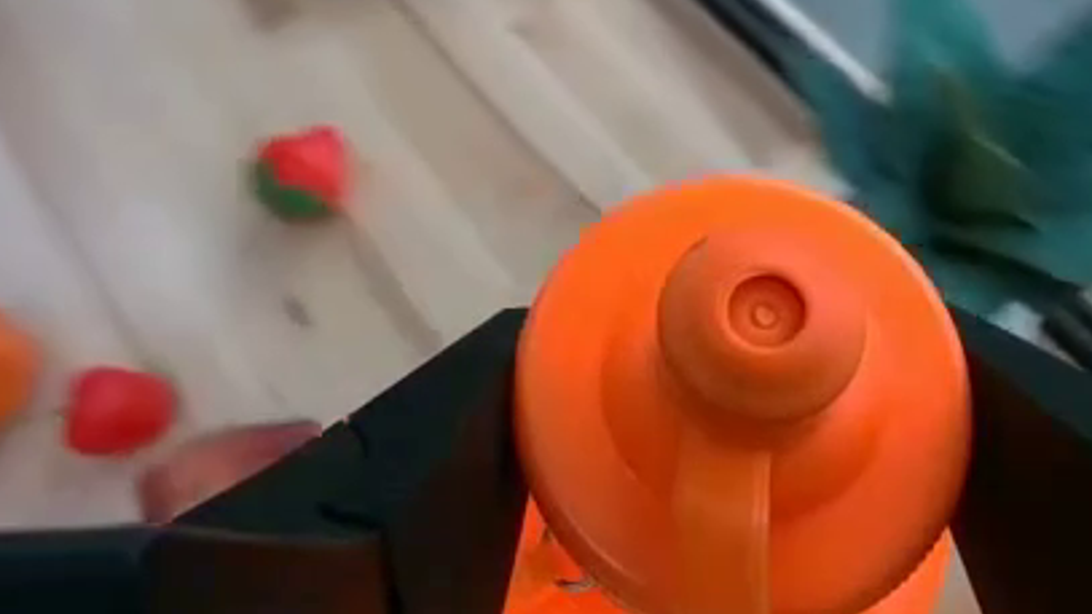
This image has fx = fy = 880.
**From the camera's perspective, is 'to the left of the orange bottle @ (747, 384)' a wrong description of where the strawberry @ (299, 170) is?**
no

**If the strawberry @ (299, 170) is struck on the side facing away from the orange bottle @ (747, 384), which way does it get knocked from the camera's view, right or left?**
right

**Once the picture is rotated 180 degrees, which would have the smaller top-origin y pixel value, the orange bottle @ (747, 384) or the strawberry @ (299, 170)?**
the orange bottle

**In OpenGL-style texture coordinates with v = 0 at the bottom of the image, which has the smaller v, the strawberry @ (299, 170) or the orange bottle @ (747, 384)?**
the orange bottle

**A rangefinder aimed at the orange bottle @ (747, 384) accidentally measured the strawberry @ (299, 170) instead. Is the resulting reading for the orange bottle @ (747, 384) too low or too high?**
too high

